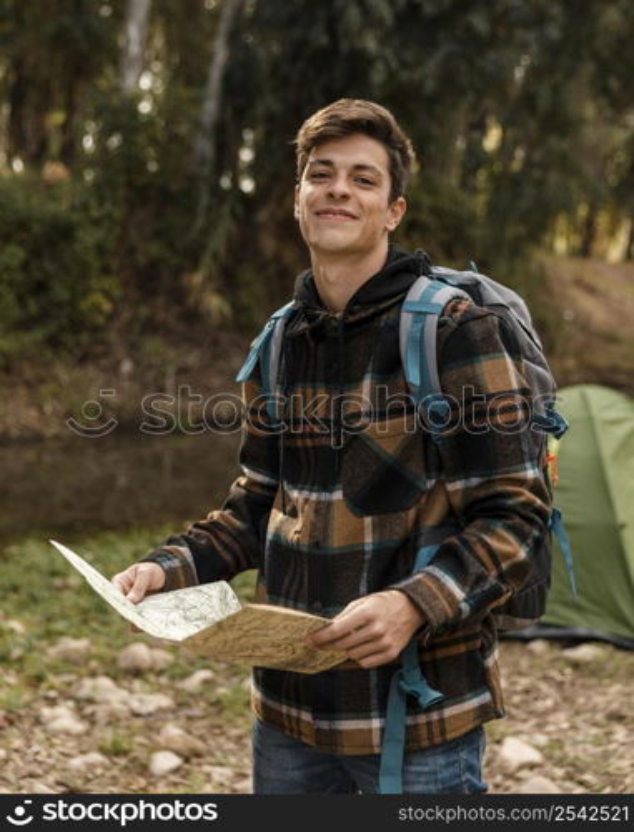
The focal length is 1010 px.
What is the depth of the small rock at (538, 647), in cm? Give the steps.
Opposite edges: (526, 648), (549, 648)
Actual size ≈ 13.4 cm
Size in the image = 549 − 526 = 23 px
Distance = focal length × actual size / size in the image = 1010 × 13.4 / 23 = 588.4 cm
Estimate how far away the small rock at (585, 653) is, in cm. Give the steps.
Opposite edges: (563, 658), (606, 649)
Actual size ≈ 24.5 cm
Size in the image = √((606 − 563)² + (658 − 649)²) = 44 px
Distance = focal length × actual size / size in the image = 1010 × 24.5 / 44 = 562.4 cm
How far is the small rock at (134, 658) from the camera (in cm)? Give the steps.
Opposite edges: (117, 658), (152, 658)
Actual size ≈ 18.6 cm
Size in the image = 152 − 117 = 35 px
Distance = focal length × actual size / size in the image = 1010 × 18.6 / 35 = 536.7 cm
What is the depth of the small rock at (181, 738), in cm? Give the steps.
Opposite edges: (158, 732), (206, 752)
Actual size ≈ 22.8 cm
Size in the image = √((206 − 158)² + (752 − 732)²) = 52 px
Distance = focal length × actual size / size in the image = 1010 × 22.8 / 52 = 442.8 cm
